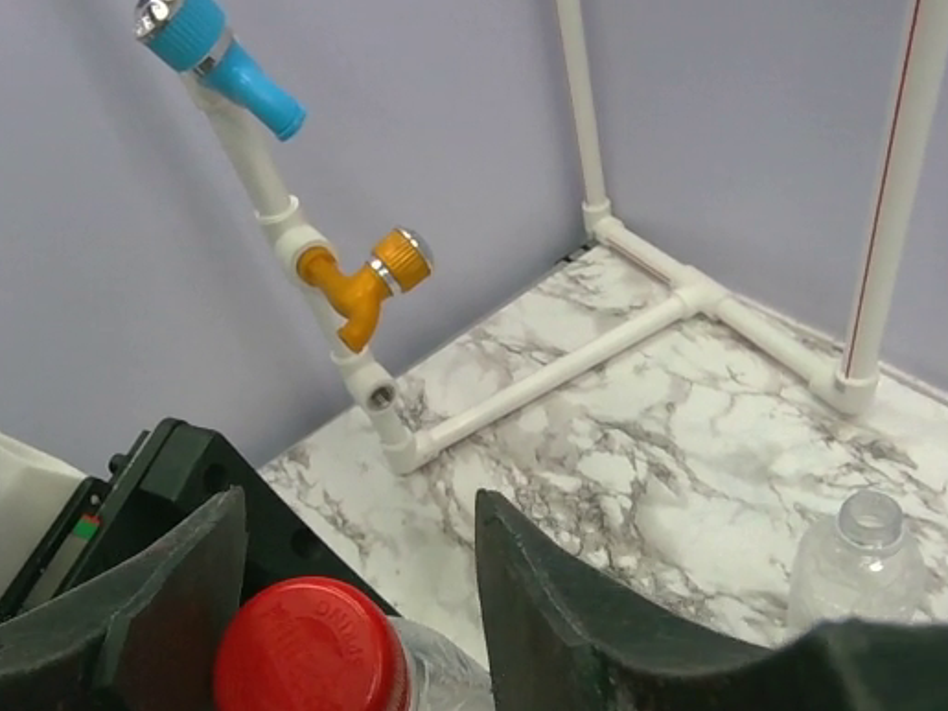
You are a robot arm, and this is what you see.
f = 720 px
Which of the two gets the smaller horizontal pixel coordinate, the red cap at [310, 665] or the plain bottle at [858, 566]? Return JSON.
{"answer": "the red cap"}
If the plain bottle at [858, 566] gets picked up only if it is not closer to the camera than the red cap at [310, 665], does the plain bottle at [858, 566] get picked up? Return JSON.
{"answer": "yes"}
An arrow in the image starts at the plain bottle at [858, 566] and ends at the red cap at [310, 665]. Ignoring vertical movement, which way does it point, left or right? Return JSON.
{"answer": "left"}
